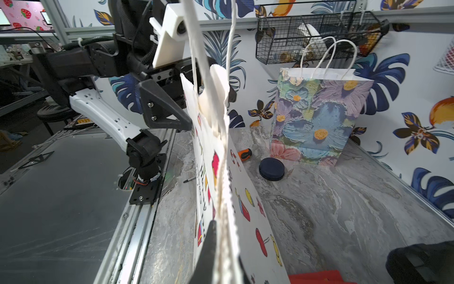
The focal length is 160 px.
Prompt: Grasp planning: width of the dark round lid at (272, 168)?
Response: The breadth of the dark round lid at (272, 168) is about 0.080 m.

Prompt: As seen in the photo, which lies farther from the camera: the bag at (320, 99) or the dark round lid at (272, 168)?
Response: Comparing the bag at (320, 99) with the dark round lid at (272, 168), the object at greater depth is the dark round lid.

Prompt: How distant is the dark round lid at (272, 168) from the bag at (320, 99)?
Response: The straight-line distance between the bag at (320, 99) and the dark round lid at (272, 168) is 0.234 m.

